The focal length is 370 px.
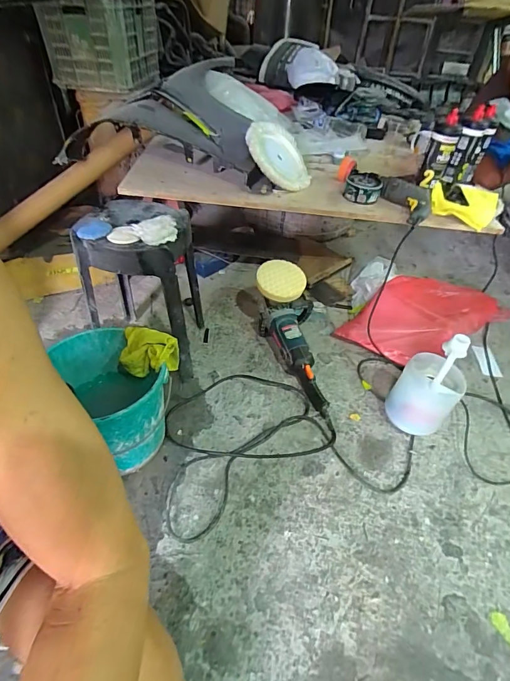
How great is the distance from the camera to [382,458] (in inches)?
37.15

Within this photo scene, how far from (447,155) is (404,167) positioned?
26.8 cm

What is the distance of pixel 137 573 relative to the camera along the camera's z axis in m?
0.276

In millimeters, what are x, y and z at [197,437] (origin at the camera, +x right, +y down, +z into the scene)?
(-151, 256, 972)

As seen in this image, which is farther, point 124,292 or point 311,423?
point 124,292

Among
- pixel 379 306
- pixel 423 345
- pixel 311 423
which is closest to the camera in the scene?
pixel 311 423

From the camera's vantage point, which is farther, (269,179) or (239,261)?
(239,261)

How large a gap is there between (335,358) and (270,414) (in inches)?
12.61

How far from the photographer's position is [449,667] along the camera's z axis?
0.650m

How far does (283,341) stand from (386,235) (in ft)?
3.730

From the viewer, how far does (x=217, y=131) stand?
1.203m

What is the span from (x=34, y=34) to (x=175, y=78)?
0.596 metres

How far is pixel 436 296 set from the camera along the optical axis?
1263 millimetres

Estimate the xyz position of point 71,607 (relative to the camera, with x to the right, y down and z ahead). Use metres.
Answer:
(-0.127, 0.185, 0.254)

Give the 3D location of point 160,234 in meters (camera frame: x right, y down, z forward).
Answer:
(-0.213, -0.238, 0.830)

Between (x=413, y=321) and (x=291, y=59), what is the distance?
6.429 feet

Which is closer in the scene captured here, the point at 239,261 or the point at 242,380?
the point at 242,380

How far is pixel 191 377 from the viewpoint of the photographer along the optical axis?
1.096 meters

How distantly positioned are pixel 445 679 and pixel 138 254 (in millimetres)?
1000

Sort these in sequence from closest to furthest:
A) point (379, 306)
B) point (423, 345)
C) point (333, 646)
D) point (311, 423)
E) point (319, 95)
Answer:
point (333, 646), point (311, 423), point (423, 345), point (379, 306), point (319, 95)

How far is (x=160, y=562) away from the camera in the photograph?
0.754 meters

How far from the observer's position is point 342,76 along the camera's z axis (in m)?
2.066

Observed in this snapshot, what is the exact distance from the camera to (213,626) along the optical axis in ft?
2.230
